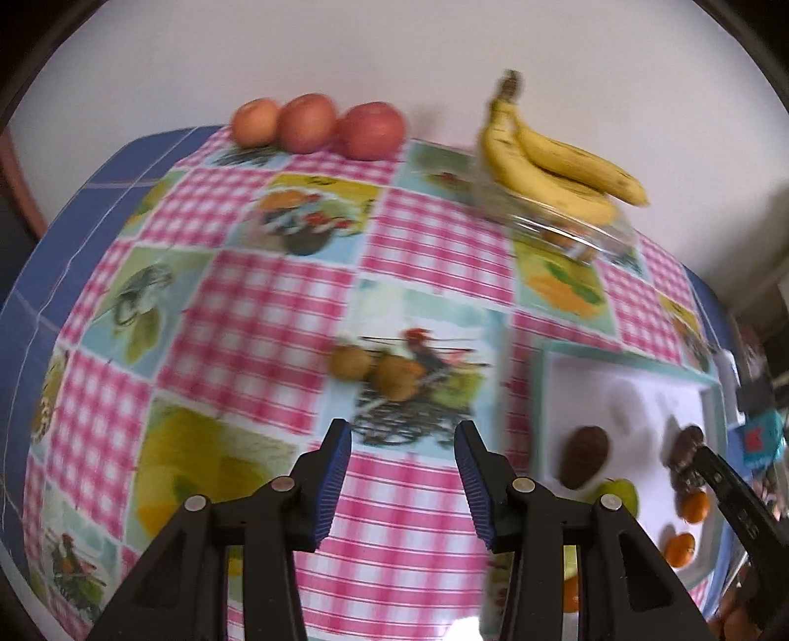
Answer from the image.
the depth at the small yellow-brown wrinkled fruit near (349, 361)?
I'd say 0.179 meters.
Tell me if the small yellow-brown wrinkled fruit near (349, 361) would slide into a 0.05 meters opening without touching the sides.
yes
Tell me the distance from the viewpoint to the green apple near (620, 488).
The green apple near (620, 488) sits about 0.146 meters away.
